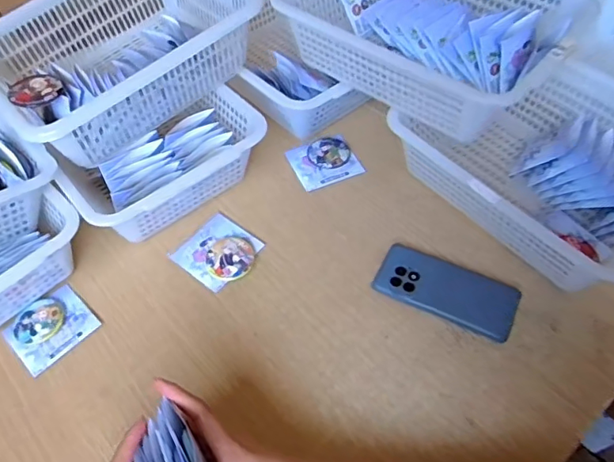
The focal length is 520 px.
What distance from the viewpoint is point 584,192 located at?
0.676 m

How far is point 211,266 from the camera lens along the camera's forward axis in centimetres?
64.4

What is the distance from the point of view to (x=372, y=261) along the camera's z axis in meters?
0.661

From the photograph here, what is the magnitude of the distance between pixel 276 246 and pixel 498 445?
334mm

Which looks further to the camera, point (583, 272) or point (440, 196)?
point (440, 196)

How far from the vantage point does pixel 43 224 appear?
645 mm

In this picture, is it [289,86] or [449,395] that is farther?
[289,86]

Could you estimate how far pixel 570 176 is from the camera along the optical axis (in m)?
0.685

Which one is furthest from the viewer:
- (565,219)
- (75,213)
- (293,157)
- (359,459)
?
(293,157)

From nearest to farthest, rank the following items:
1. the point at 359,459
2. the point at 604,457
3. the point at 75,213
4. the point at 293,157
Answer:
the point at 359,459
the point at 75,213
the point at 293,157
the point at 604,457

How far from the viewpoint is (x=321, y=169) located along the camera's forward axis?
743mm

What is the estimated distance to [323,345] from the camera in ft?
1.963

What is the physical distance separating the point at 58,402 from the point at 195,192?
0.956 feet

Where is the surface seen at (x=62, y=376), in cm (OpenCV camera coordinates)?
(-27.5, 16.4, 57.2)

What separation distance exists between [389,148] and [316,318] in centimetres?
28.7

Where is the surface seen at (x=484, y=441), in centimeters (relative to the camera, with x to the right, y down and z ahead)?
(18.1, 21.5, 53.9)

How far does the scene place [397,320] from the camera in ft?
2.019

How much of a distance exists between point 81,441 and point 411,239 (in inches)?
17.68

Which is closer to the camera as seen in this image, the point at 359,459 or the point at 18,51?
the point at 359,459

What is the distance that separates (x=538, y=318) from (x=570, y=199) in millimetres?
170

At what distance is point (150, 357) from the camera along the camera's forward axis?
0.585 meters

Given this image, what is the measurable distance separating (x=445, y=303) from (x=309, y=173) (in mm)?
259

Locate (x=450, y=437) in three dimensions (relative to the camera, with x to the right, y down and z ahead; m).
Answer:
(0.147, 0.212, 0.541)
